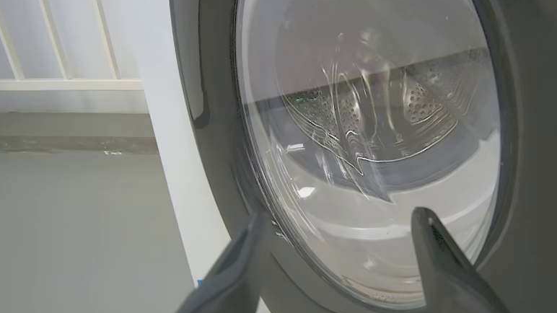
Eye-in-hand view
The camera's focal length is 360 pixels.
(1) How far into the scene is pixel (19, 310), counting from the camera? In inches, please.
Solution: Roughly 28.9 in
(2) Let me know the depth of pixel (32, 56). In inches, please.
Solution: Roughly 51.8 in
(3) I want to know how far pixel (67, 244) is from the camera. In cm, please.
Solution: Roughly 89.9 cm
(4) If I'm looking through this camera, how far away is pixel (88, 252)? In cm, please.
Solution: Roughly 86.9 cm
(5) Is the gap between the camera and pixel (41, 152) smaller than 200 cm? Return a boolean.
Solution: True
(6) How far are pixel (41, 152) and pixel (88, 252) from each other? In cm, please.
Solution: Roughly 66.2 cm
